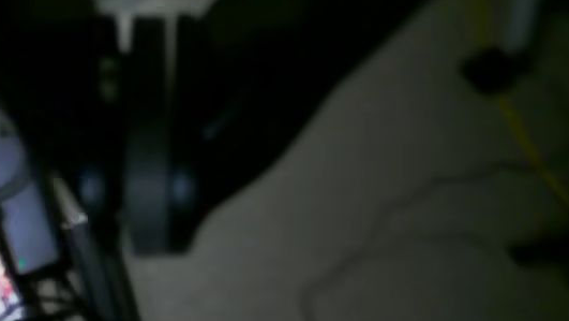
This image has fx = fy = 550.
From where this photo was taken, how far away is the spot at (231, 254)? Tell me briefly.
The spot at (231, 254) sits about 72.6 cm away.

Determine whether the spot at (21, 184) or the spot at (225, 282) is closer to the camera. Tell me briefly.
Closer: the spot at (21, 184)

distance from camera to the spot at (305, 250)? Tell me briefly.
The camera is 75.1 cm from the spot at (305, 250).

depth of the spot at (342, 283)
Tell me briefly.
Looks like 75.0 cm.

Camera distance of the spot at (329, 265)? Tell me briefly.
I'd say 75.3 cm.

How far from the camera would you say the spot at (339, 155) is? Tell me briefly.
That's 79.4 cm.

